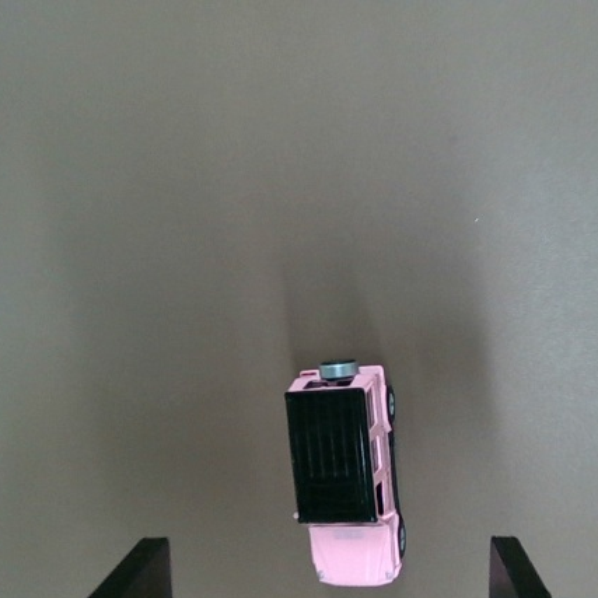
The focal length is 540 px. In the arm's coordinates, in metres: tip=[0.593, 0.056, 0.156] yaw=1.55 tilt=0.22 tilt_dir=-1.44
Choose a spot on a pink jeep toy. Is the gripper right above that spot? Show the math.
Pink jeep toy: at (341, 405)
Where the gripper would land: (408, 414)
Gap right in the image ≈ -0.027 m
Gap up in the image ≈ 0.016 m
Image right, in the arm's axes = (cos(yaw), sin(yaw)) = (cos(1.55), sin(1.55)) = (0.021, 1.000)
Image up, in the arm's axes = (-sin(yaw), cos(yaw)) = (-1.000, 0.021)
Move = gap right × image right + gap up × image up = -0.027 × (0.021, 1.000) + 0.016 × (-1.000, 0.021) = (-0.017, -0.027) m
Target = tip + move = (0.593, 0.056) + (-0.017, -0.027) = (0.576, 0.029) m
Distance to move = √((-0.017)² + (-0.027)²) = 0.032 m
Lined up (within 0.02 m)? 0.032 ≥ 0.02, so no
